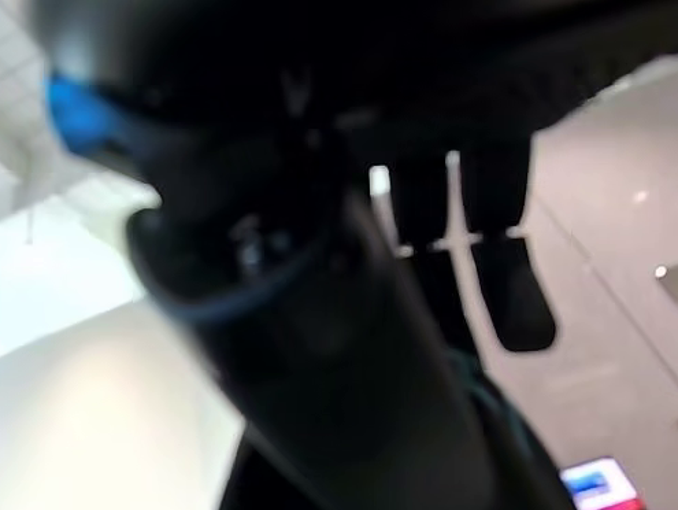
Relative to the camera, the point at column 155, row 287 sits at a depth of 0.060 m.
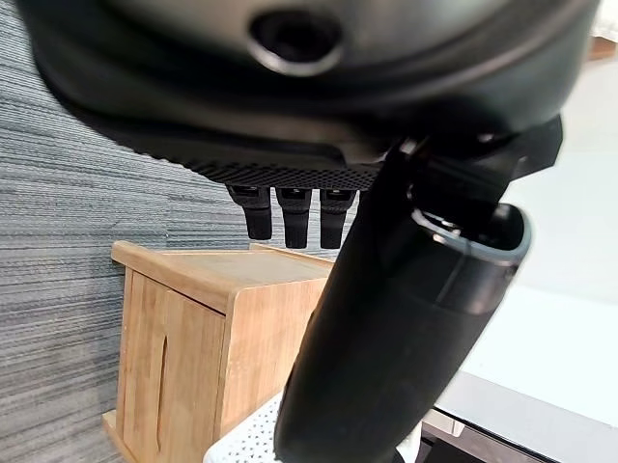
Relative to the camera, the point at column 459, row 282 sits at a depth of 0.055 m.
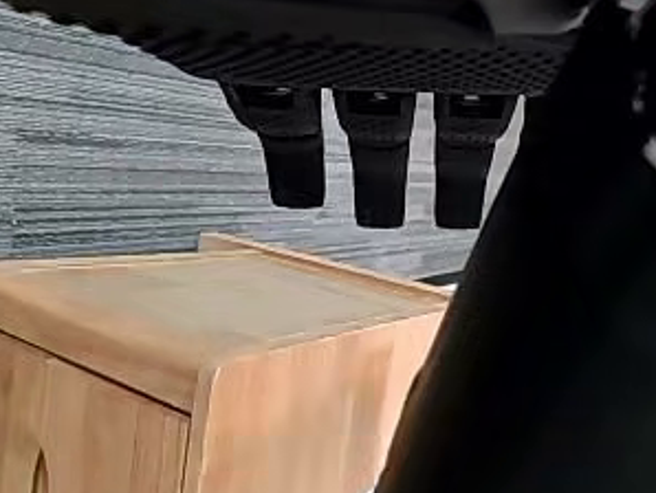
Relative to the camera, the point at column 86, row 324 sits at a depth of 0.507 m.
